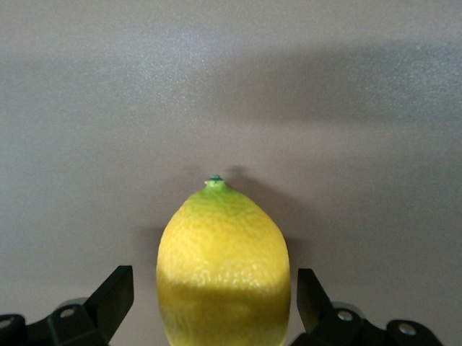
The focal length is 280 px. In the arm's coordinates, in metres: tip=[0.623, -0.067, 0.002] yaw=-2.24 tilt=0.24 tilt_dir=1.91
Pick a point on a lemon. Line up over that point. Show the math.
Lemon: pixel (222, 267)
Where the gripper would land: (217, 276)
Offset right in the image ≈ 0.014 m
Offset up in the image ≈ 0.044 m
Image right, in the arm's axes = (cos(yaw), sin(yaw)) = (cos(-2.24), sin(-2.24)) = (-0.620, -0.784)
Image up, in the arm's axes = (-sin(yaw), cos(yaw)) = (0.784, -0.620)
Move = offset right · image right + offset up · image up = 0.014 · (-0.620, -0.784) + 0.044 · (0.784, -0.620) = (0.026, -0.038) m
Target = tip + move = (0.623, -0.067) + (0.026, -0.038) = (0.649, -0.105) m
Distance to move = √(0.026² + (-0.038)²) = 0.046 m
Already lined up (within 0.02 m)? 0.046 ≥ 0.02, so no
